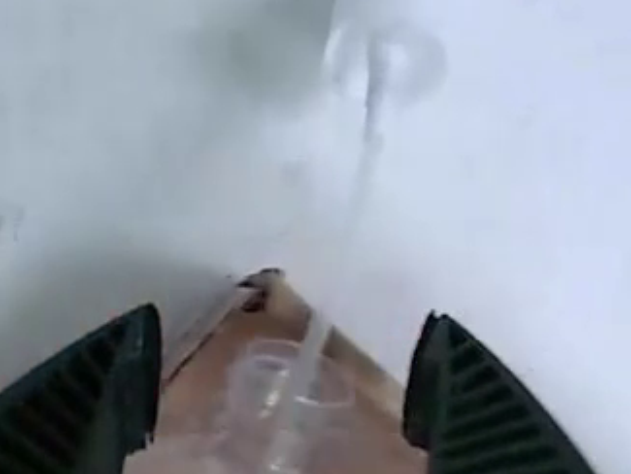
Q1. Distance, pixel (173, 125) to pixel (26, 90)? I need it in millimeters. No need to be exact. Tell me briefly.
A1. I'd say 33 mm.

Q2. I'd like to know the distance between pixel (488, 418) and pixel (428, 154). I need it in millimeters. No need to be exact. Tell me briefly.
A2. It's about 99 mm.

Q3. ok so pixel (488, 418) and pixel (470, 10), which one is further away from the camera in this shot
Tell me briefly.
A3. Farther: pixel (470, 10)

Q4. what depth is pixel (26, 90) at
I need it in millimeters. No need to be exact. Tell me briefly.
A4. It's 187 mm away.

